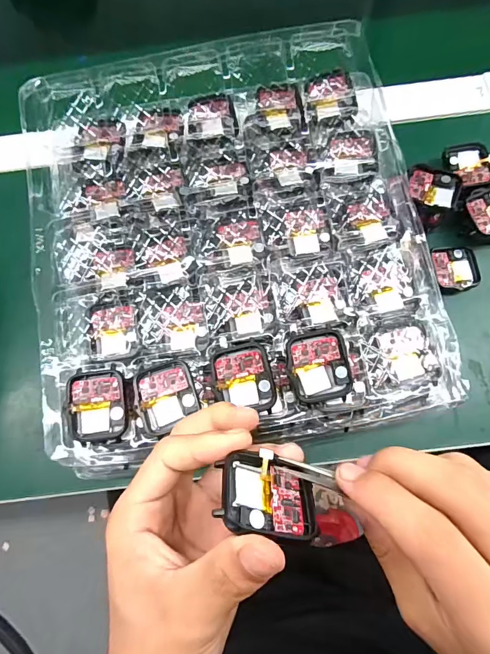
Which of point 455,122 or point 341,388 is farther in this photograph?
point 455,122

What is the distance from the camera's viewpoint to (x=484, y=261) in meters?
0.33

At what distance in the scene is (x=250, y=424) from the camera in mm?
200

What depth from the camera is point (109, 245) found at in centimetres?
27.8

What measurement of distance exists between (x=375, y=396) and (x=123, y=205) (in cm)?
22.5

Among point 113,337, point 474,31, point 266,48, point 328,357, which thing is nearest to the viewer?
point 328,357

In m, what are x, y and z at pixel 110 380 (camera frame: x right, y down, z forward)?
(-0.088, 0.035, 0.250)

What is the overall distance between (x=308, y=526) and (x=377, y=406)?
10.8 centimetres

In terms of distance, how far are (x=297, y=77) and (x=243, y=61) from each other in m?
0.04

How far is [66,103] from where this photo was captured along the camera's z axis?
0.29 meters

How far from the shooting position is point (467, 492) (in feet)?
0.48

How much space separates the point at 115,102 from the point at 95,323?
0.571ft

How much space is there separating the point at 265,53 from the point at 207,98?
57 mm

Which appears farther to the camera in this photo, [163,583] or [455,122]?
[455,122]

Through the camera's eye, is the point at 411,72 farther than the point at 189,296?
Yes

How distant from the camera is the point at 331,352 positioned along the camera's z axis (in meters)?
0.24

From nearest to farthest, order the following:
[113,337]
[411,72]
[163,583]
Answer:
[163,583]
[113,337]
[411,72]

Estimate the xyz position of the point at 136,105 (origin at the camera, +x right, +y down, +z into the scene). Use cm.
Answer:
(-8.4, -17.2, 29.6)

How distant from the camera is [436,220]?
32.8 centimetres

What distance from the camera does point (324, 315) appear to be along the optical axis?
271 millimetres

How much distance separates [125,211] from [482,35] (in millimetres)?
805

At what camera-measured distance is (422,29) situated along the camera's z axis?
0.71 m

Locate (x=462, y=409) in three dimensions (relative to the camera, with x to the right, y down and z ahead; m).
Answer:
(0.170, 0.065, 0.299)
